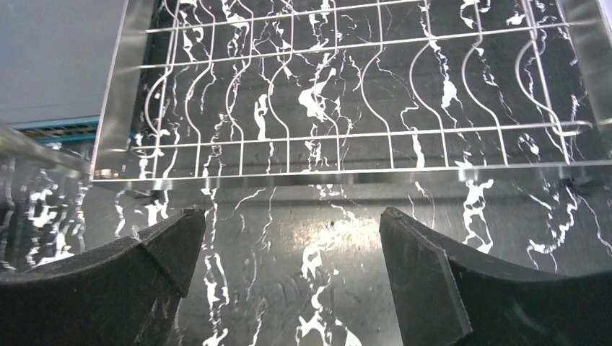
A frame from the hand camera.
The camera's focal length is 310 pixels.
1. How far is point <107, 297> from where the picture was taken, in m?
0.08 m
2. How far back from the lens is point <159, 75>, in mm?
348 mm
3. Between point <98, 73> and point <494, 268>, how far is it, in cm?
36 cm
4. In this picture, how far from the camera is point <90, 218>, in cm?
31 cm
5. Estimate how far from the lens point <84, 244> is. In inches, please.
12 in
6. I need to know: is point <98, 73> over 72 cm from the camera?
nope
